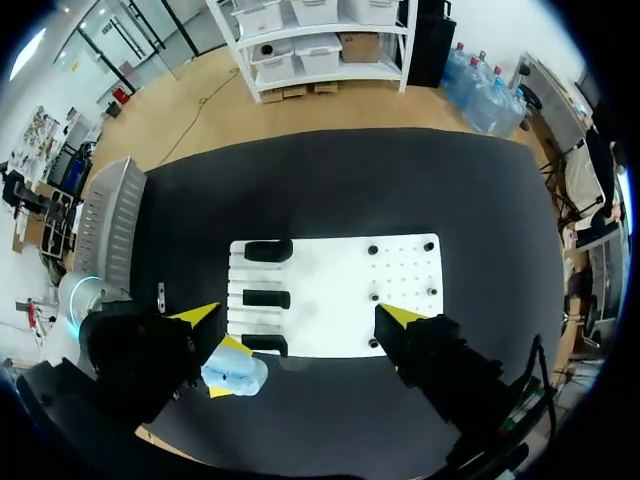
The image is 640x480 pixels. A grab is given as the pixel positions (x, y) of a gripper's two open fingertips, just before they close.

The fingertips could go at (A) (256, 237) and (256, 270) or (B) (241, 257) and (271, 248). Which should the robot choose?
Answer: A

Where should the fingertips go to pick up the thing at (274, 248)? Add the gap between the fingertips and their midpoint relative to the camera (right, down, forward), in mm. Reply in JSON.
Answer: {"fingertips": [[271, 271], [273, 236]], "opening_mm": 47, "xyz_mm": [-46, 26, 272]}

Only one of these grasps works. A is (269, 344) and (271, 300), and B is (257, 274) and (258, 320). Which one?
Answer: B

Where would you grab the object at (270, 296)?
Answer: [[270, 282], [270, 313]]

